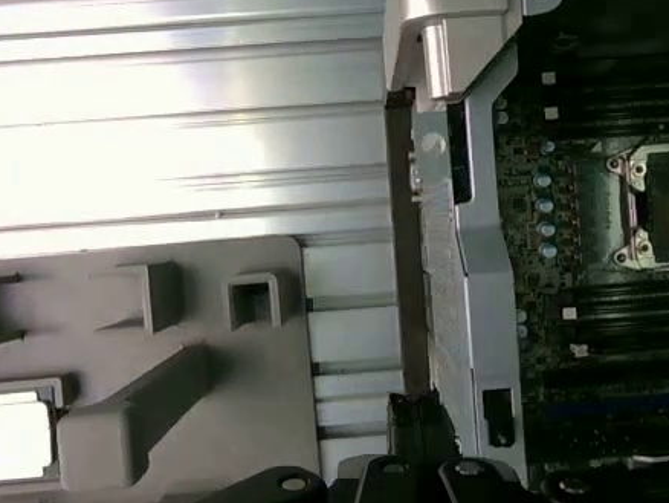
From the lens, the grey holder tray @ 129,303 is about 37.7 centimeters away.
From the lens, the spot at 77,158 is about 38.1 centimeters away.
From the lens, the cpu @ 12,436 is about 36.8 centimeters away.
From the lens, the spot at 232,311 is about 33.8 centimeters away.
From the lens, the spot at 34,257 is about 38.0 centimeters away.
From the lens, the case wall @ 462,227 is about 21.8 centimeters away.
